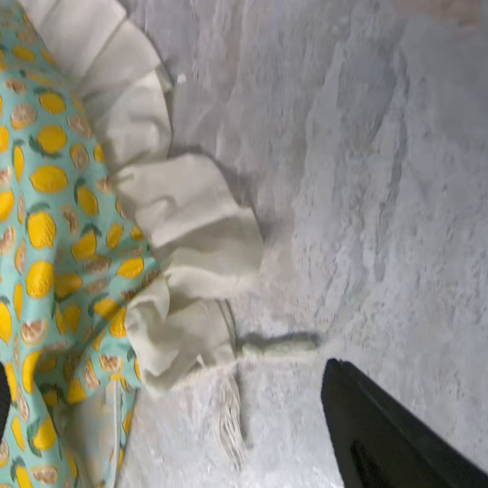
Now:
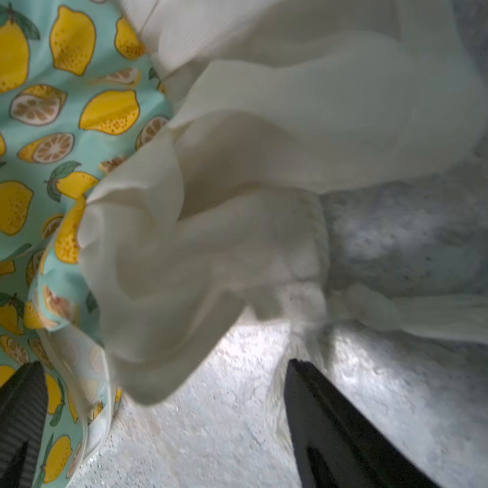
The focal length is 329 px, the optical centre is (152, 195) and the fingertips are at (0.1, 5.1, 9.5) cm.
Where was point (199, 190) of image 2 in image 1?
[175, 302]
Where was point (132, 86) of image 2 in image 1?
[140, 255]
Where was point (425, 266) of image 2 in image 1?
[271, 331]
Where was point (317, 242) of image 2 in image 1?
[227, 324]
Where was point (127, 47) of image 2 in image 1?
[135, 235]
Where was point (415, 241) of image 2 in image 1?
[265, 321]
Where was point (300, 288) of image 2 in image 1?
[222, 347]
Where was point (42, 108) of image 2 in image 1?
[100, 266]
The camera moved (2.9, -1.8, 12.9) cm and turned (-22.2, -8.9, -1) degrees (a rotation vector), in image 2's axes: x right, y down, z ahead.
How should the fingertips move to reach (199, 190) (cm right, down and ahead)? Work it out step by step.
In image 1: (175, 302)
Lens distortion: small, but non-square pixels can throw off triangulation
Depth ≈ 11.0 cm
Right of the camera = (x - centre x) · depth / focal length = (199 - 152) · 11.0 / 329 = 1.6 cm
Down from the camera = (y - centre y) · depth / focal length = (190 - 195) · 11.0 / 329 = -0.2 cm
From the fingertips = (right, down, depth) - fingertips = (1.6, -0.2, 11.0) - (0.1, 5.1, 9.5) = (1.5, -5.3, 1.5) cm
Is that point where the fingertips would close? no
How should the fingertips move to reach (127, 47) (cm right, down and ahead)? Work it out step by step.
In image 1: (135, 235)
Lens distortion: small, but non-square pixels can throw off triangulation
Depth ≈ 10.7 cm
Right of the camera ≈ -0.8 cm
Down from the camera ≈ -4.5 cm
From the fingertips = (right, down, depth) - fingertips = (-0.8, -4.5, 10.7) - (0.1, 5.1, 9.5) = (-0.9, -9.6, 1.2) cm
Is that point where the fingertips would close? no
